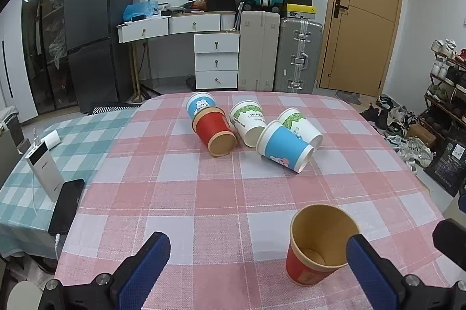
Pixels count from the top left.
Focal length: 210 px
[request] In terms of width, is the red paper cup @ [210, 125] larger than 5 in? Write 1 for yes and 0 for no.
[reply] 0
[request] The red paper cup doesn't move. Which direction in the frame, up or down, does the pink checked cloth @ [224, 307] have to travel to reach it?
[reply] up
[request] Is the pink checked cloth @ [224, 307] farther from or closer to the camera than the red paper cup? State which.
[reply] closer
